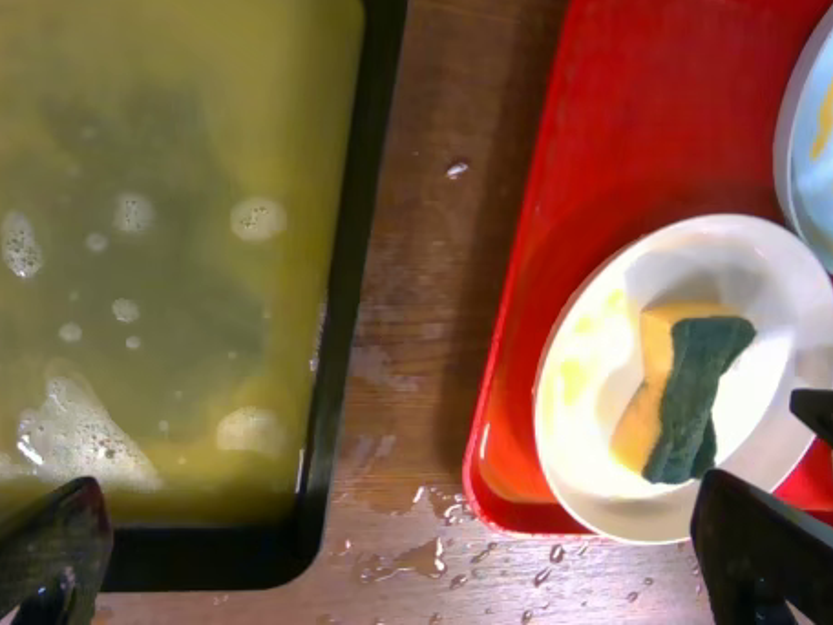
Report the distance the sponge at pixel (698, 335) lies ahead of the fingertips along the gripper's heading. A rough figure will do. approx. 7 inches
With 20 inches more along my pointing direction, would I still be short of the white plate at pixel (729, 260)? nope
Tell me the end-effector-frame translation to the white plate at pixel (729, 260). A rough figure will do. right: 7 inches / down: 2 inches / forward: 9 inches
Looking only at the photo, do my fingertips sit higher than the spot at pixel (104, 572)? yep
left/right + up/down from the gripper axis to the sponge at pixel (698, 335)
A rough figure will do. right: 6 inches / down: 3 inches
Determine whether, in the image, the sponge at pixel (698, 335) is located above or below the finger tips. above
